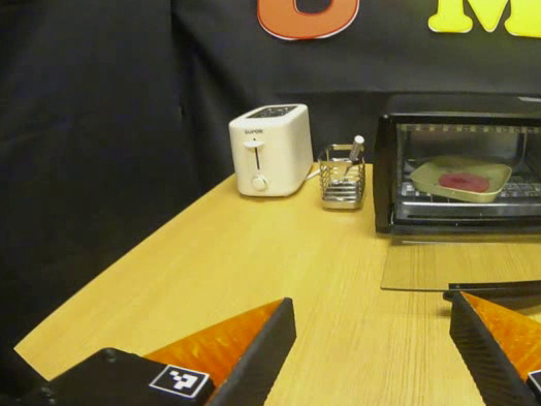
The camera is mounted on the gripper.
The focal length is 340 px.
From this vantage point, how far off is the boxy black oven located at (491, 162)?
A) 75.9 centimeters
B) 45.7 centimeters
B

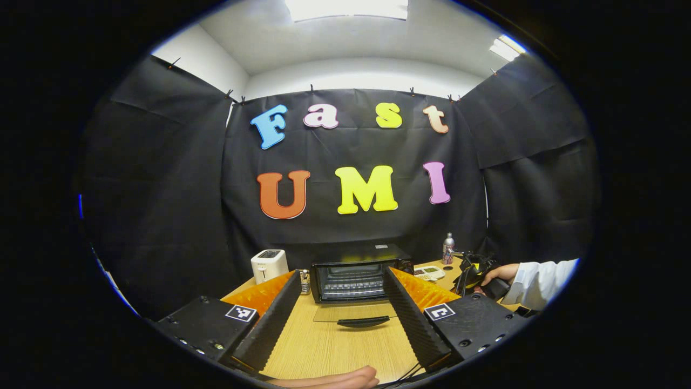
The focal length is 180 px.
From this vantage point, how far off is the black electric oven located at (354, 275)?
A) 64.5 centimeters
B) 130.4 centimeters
A

